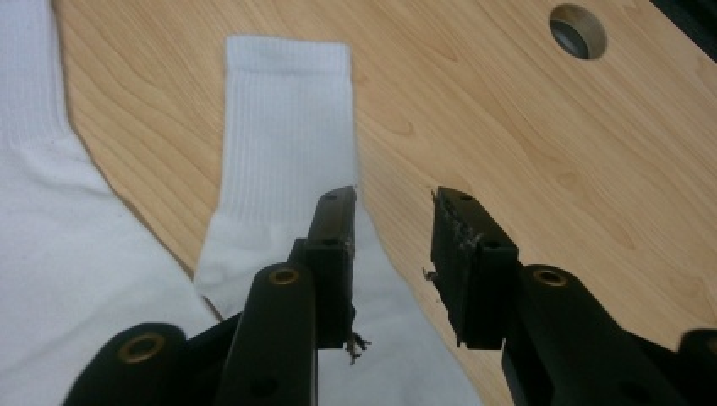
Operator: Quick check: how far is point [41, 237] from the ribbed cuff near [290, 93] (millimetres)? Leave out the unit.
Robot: 135
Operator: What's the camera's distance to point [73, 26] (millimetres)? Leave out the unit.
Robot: 191
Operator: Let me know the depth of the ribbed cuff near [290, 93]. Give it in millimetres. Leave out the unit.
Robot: 206
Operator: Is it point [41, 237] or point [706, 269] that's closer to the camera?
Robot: point [41, 237]
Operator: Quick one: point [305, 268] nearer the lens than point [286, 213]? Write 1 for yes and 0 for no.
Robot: 1
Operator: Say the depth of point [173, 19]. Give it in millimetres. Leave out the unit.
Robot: 205
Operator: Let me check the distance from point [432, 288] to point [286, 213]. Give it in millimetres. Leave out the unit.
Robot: 86
